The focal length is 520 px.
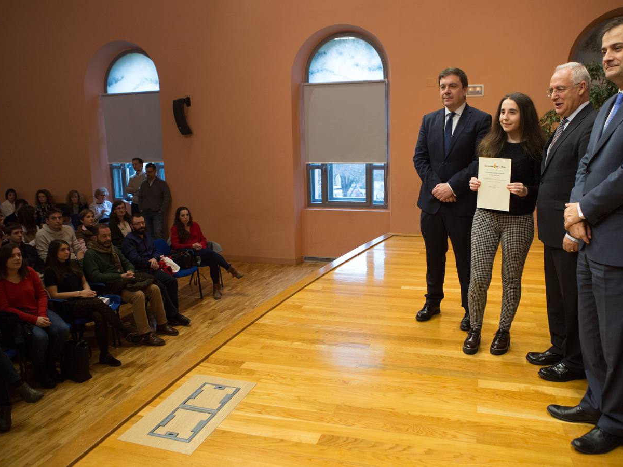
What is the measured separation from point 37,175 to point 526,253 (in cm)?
798

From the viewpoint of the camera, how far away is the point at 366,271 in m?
4.28

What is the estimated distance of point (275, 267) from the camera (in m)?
7.20

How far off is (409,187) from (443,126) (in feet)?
12.6

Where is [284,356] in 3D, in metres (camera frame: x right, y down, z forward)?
(-0.14, 0.62, 2.65)

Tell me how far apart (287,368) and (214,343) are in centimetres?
48

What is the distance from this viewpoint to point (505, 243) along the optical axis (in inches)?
93.7

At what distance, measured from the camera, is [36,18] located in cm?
787

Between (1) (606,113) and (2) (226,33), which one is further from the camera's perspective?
(2) (226,33)

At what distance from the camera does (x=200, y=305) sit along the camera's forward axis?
5522 millimetres

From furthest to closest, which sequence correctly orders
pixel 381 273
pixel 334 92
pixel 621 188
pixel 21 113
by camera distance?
pixel 21 113, pixel 334 92, pixel 381 273, pixel 621 188

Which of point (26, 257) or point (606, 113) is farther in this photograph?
point (26, 257)

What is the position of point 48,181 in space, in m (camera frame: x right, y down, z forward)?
(-4.09, -0.80, 8.28)

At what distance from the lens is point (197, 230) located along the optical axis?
19.6 feet

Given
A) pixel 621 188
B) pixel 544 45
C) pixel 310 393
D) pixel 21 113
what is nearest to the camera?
pixel 621 188

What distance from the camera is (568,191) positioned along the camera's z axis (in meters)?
2.04

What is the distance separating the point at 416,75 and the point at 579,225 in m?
4.93

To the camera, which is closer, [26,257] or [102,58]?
[26,257]

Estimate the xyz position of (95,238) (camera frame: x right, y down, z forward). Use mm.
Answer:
(-1931, 49, 4749)

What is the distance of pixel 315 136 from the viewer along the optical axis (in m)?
7.10

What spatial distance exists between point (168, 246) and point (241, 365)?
3.43m

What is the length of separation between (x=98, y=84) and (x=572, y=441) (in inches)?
321

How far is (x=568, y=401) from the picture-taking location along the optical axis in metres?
2.07
